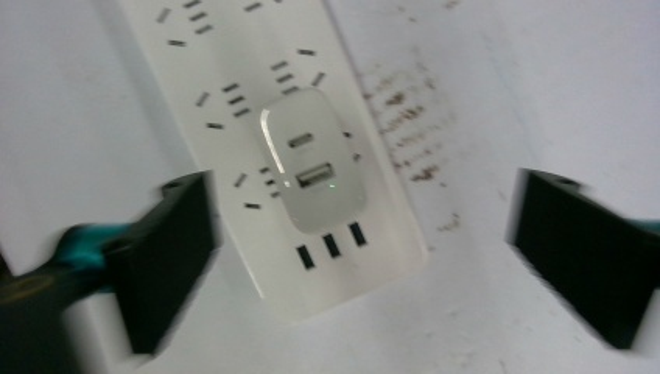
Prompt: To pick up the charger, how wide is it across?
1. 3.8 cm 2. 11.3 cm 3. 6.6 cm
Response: 1

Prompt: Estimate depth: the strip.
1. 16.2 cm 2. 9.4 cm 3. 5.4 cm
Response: 1

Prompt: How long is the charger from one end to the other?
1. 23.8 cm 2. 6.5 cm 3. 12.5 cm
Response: 2

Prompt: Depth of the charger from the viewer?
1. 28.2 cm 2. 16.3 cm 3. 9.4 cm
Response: 2

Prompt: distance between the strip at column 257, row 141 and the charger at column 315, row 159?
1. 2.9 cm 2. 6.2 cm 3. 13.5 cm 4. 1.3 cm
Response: 1

